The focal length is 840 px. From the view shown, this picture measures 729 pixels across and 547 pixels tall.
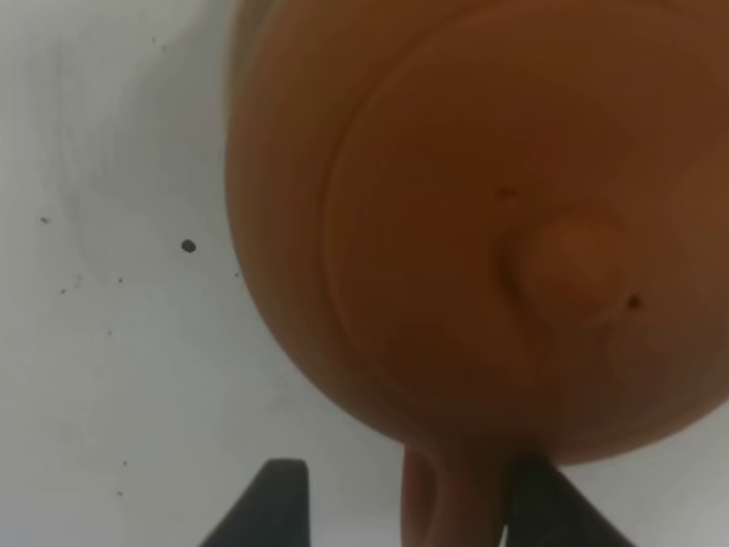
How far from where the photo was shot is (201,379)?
171mm

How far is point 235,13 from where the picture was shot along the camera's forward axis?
137 millimetres

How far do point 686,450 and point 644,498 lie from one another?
1.5 cm

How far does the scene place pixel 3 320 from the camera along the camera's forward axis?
166 mm

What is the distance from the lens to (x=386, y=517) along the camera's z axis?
0.186 meters

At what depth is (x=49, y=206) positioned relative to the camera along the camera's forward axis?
15.5 centimetres

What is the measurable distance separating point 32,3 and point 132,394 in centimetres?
7.6

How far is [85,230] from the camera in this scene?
0.514 feet

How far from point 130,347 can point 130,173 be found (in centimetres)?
3.7

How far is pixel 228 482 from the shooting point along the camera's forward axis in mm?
183

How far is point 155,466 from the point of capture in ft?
0.597

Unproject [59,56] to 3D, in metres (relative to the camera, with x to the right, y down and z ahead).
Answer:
(-0.050, -0.036, 0.142)

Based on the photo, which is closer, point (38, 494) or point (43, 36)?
point (43, 36)

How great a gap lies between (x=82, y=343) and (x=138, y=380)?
0.013m

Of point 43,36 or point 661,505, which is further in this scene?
point 661,505

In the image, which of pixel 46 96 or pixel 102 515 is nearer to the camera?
pixel 46 96

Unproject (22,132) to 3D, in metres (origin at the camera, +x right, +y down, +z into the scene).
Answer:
(-0.059, -0.024, 0.148)
